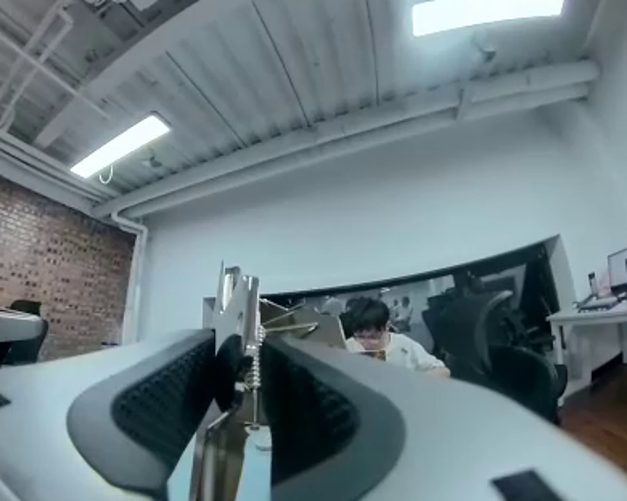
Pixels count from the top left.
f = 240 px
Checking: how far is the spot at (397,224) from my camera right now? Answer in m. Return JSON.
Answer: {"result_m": 2.198}
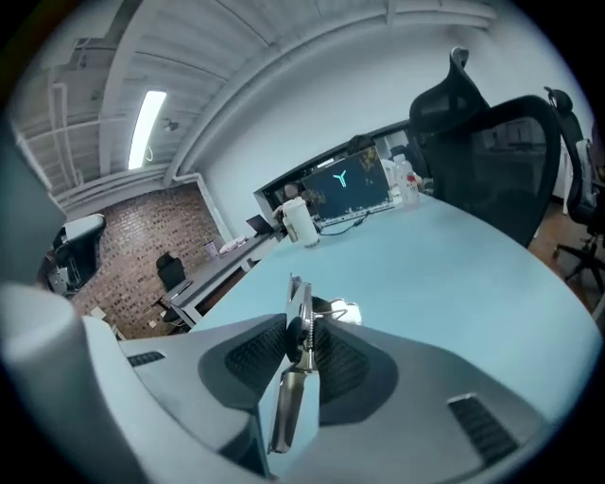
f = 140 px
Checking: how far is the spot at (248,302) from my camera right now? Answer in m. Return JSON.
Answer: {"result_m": 0.381}
